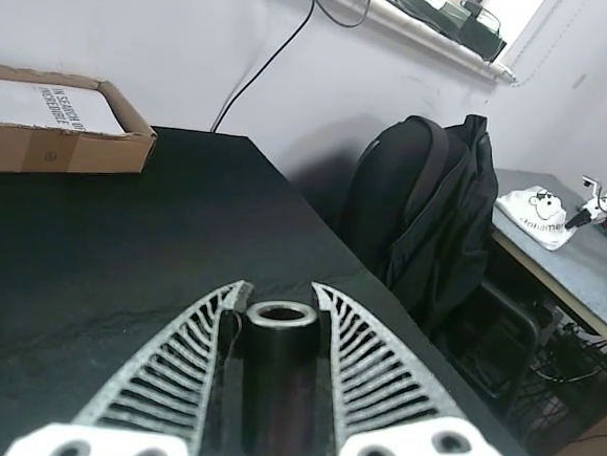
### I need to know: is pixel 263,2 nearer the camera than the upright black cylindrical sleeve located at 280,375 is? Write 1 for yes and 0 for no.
0

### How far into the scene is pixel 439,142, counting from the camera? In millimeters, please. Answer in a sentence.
The distance between the lens and pixel 439,142 is 899 mm.

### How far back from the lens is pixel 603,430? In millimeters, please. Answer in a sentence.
From the lens, pixel 603,430 is about 1132 mm away.

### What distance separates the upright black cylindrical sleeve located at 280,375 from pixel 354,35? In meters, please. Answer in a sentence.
The 3D distance between the upright black cylindrical sleeve located at 280,375 and pixel 354,35 comes to 0.743 m.

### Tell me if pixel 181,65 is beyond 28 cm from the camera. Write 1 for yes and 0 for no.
1

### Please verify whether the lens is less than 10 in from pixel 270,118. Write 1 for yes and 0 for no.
0

